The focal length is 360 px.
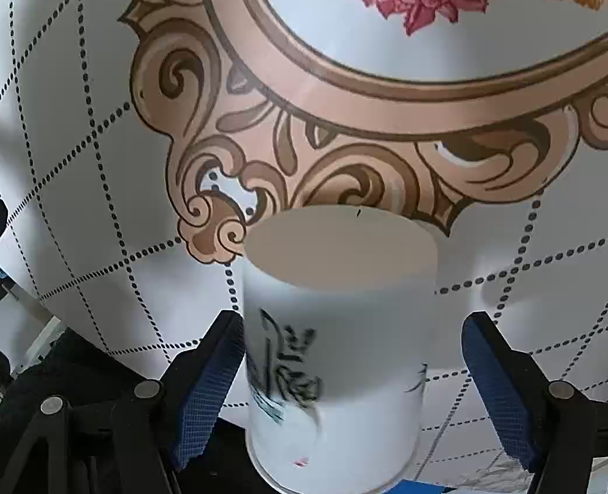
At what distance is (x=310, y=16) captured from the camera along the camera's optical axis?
0.292 ft

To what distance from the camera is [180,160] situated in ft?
0.420

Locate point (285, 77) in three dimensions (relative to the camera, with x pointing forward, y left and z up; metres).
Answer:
(0.102, 0.007, 0.052)

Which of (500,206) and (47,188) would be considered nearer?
(500,206)

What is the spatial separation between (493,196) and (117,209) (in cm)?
15.4

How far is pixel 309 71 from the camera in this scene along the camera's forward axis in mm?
99

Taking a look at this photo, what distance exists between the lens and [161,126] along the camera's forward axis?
121 millimetres

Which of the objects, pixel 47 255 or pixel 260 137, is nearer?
pixel 260 137

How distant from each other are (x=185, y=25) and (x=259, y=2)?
27mm

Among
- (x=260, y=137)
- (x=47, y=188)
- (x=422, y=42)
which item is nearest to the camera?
(x=422, y=42)

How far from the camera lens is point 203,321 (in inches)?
7.15

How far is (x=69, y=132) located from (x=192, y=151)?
0.068 meters

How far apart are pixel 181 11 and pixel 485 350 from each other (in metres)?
0.138

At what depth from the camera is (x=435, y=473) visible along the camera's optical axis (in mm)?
214

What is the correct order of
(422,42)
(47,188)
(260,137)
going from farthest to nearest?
(47,188) → (260,137) → (422,42)

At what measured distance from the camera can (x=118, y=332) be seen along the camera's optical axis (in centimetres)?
21.2

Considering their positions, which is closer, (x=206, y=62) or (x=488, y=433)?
(x=206, y=62)

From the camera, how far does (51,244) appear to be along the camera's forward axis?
0.588ft

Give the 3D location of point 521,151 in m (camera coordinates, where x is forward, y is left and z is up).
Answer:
(0.091, -0.065, 0.029)

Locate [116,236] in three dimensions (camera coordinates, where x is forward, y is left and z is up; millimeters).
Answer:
(160, 93, 4)

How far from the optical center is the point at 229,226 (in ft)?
0.461

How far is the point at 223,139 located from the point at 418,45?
7.1 centimetres

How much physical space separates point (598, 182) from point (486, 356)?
68 millimetres
